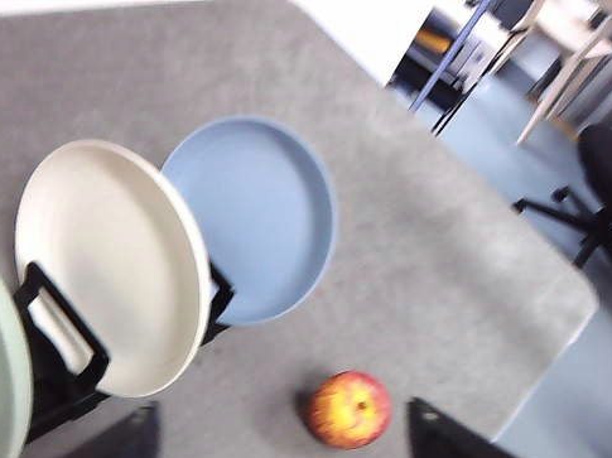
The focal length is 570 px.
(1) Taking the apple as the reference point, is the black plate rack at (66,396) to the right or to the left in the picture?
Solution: left
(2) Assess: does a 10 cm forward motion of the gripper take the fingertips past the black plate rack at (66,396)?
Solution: no
